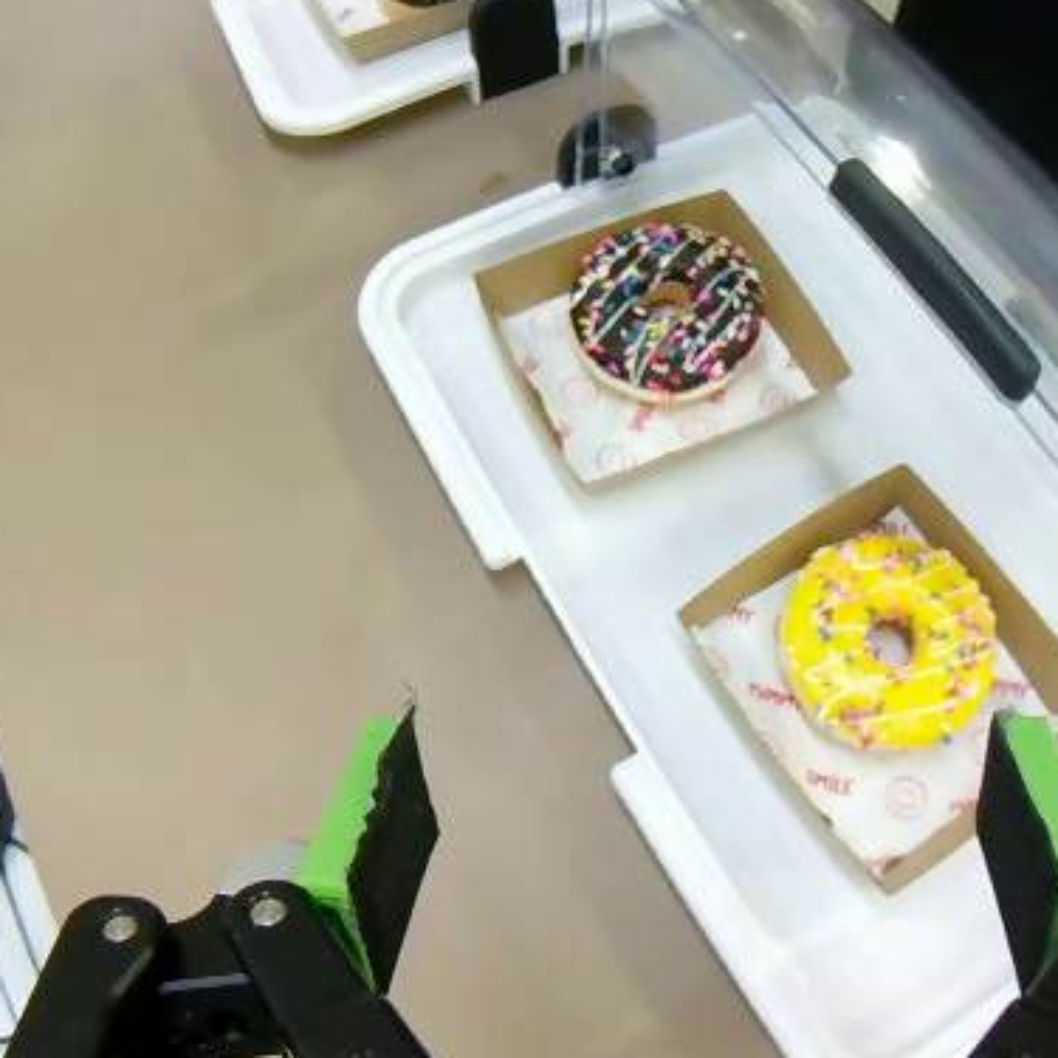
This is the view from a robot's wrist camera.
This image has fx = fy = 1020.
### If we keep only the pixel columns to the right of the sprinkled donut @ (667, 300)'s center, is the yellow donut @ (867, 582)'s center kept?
yes

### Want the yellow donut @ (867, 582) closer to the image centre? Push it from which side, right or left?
right

